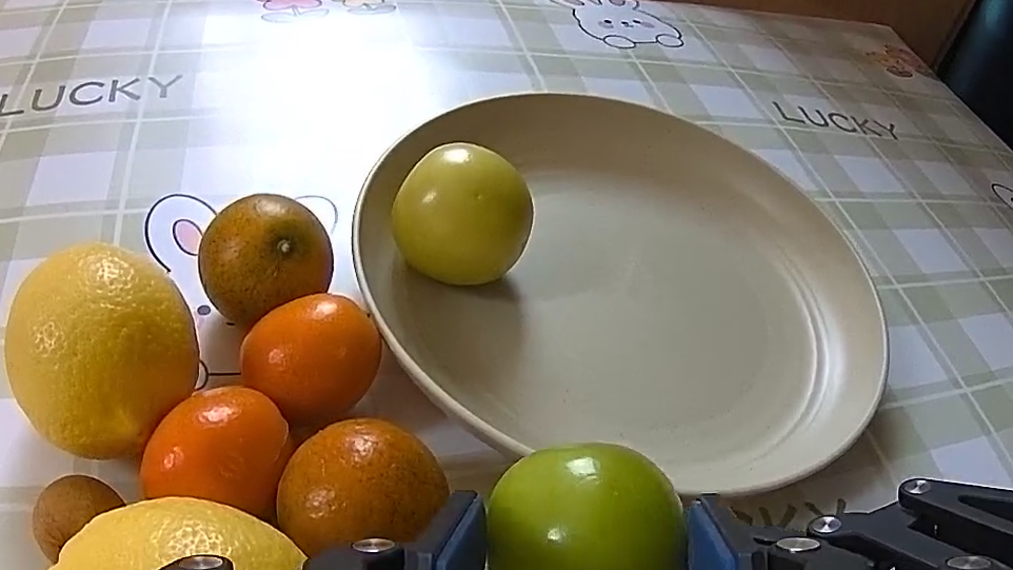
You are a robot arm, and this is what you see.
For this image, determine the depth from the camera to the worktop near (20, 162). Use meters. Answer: 0.254 meters
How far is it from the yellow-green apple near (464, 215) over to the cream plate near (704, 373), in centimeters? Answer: 9.7 centimeters
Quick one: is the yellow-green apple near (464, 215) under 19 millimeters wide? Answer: nope
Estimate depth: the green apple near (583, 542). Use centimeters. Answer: 14.0 centimeters
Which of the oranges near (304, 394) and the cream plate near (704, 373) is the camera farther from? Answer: the cream plate
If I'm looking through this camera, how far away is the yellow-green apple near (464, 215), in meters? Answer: 0.243 meters
